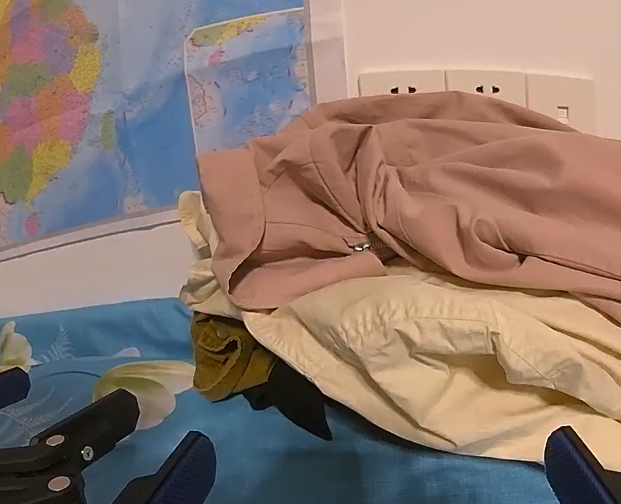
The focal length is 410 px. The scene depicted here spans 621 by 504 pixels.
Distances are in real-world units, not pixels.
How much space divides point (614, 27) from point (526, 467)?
1.370 feet

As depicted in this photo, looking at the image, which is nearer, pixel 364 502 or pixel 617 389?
pixel 617 389

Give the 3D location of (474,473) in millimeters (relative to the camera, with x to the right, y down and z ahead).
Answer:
(105, 144, 228)

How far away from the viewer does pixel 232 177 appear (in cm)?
31.2

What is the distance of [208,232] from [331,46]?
20.6 cm

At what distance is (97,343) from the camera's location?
0.508m

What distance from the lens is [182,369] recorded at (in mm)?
405

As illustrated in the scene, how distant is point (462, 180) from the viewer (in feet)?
0.858

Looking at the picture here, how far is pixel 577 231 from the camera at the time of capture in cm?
20.8

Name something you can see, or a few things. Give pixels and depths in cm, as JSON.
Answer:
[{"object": "dusty pink zip jacket", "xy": [478, 197], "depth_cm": 24.7}, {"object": "coloured map", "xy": [64, 90], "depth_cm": 42.2}, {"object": "cream garment", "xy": [444, 370], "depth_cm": 19.6}]

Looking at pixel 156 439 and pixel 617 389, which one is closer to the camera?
pixel 617 389

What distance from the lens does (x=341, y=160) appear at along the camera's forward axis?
0.977 feet

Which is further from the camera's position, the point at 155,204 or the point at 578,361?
the point at 155,204

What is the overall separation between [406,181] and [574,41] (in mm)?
242

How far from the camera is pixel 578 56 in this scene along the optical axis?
0.310m

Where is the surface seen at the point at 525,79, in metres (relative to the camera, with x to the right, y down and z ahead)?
(0.190, -0.171, 0.329)

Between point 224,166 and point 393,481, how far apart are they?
0.260 metres

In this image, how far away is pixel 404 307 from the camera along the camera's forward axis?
0.190m
